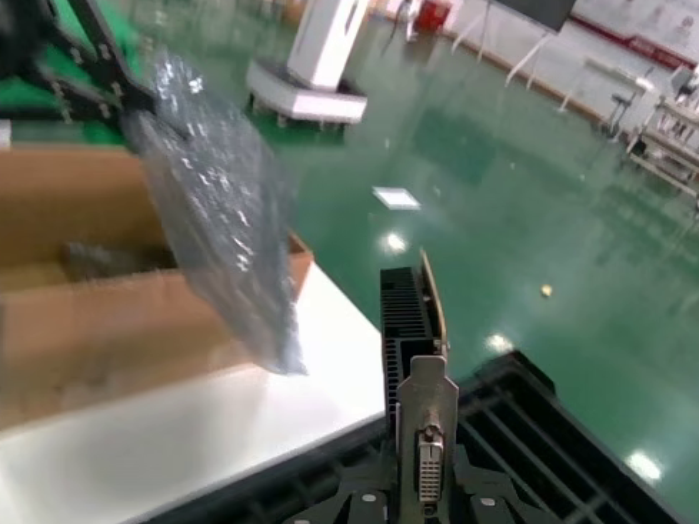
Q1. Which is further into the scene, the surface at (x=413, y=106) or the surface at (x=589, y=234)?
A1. surface at (x=413, y=106)

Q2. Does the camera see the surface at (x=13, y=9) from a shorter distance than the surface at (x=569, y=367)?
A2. yes

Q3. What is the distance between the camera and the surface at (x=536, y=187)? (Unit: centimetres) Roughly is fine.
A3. 417

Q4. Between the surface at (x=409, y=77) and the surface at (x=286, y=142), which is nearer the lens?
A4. surface at (x=286, y=142)

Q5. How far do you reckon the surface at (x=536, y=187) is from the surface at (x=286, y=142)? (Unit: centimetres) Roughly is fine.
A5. 202

